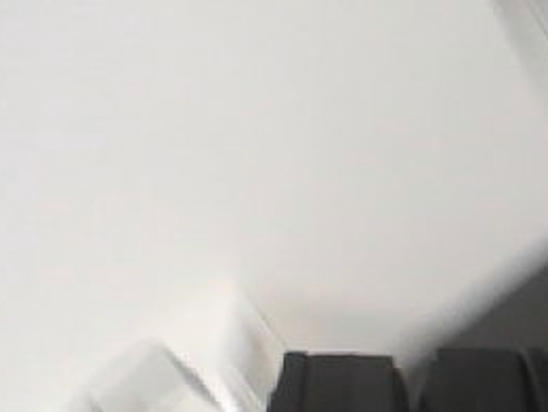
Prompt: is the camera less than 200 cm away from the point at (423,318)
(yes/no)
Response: yes

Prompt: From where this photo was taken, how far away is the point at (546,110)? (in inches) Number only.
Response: 32.1

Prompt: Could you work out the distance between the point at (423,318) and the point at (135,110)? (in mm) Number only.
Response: 286

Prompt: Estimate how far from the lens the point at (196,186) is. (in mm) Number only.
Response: 836

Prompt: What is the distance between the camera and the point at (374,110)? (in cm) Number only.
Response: 82.0

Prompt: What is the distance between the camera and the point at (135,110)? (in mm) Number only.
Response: 826

